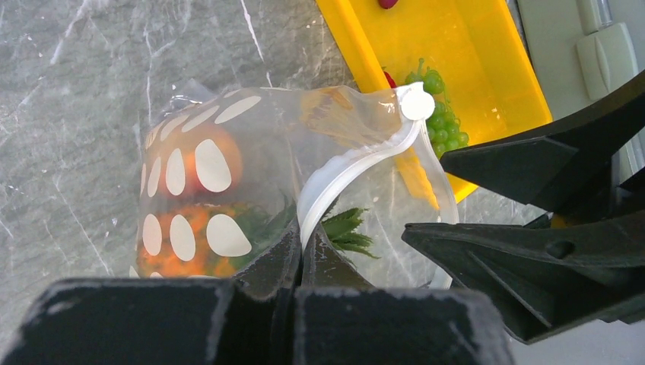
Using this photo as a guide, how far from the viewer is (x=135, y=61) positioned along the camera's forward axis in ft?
1.054

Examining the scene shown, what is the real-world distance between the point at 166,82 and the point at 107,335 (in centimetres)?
35.1

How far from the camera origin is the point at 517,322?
162 millimetres

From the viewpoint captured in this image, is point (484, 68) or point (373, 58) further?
point (484, 68)

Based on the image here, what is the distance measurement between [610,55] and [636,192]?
0.404 meters

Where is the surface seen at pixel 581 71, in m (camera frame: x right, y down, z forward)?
(0.378, -0.164, 0.472)

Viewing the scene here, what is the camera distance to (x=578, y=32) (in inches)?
18.13

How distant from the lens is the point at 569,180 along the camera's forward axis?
18.9 centimetres

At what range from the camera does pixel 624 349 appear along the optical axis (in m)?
0.605

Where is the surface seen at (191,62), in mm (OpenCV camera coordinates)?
(-136, -127, 341)

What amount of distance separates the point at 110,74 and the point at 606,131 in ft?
1.265

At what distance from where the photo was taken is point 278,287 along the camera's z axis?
0.244 ft

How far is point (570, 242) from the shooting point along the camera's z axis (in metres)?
0.125

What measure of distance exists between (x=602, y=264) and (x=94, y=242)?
362 mm

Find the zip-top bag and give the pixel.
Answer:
[251, 144]

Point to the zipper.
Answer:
[342, 163]

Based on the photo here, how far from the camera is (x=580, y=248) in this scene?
0.120m

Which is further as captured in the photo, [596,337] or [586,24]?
[596,337]

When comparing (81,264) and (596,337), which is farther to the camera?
(596,337)
